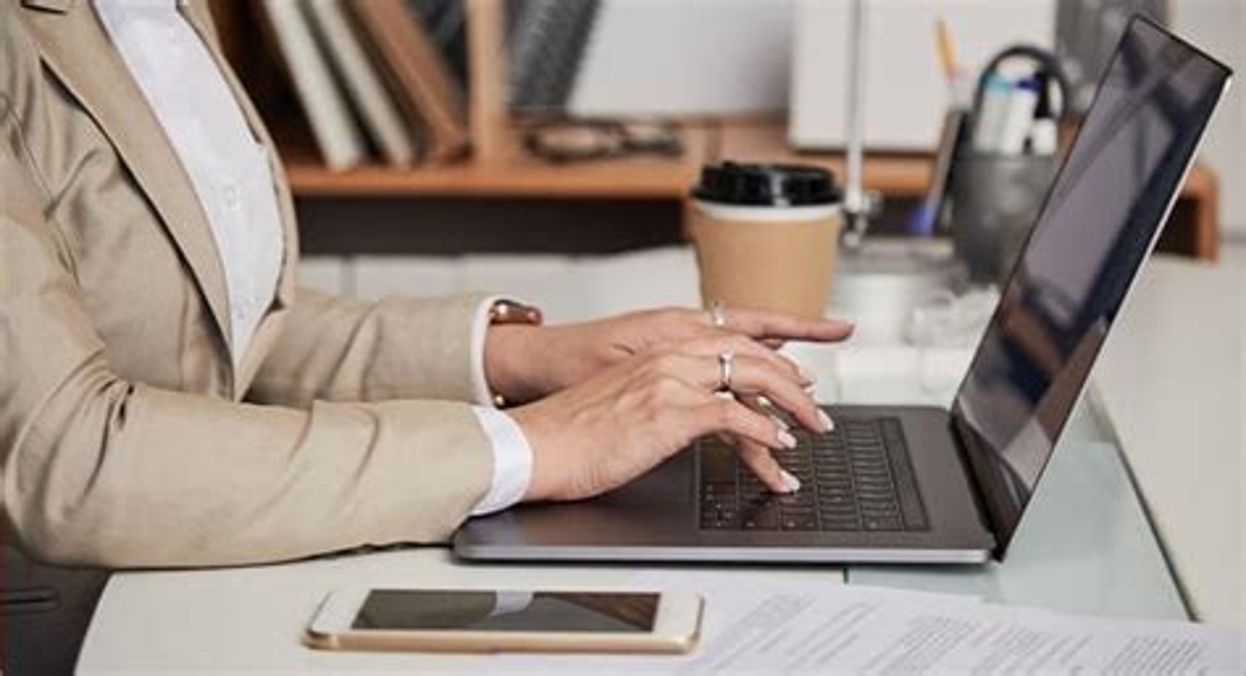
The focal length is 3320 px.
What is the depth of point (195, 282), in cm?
146.6
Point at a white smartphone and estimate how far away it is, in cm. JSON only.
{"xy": [503, 622], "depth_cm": 129.3}
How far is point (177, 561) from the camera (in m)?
1.357
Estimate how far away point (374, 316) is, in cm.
164.5
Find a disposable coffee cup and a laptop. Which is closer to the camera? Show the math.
Disposable coffee cup: pixel (766, 235), depth ~ 172.4 cm
Laptop: pixel (934, 445), depth ~ 152.3 cm
Compare the depths: 152.3 < 172.4
Closer: laptop
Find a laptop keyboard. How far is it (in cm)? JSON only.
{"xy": [826, 477], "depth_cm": 146.0}
